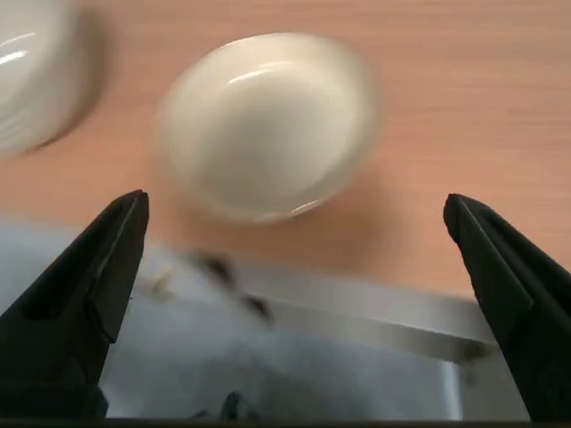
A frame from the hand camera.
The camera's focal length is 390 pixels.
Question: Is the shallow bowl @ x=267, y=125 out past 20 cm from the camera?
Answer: Yes

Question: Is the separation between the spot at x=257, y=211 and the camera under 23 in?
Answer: Yes

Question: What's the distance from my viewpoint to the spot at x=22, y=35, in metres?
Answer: 0.320 m

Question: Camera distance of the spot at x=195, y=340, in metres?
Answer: 1.031 m

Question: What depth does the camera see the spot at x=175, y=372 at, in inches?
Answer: 40.0 in

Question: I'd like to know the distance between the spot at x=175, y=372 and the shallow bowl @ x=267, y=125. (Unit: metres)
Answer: 0.926 m

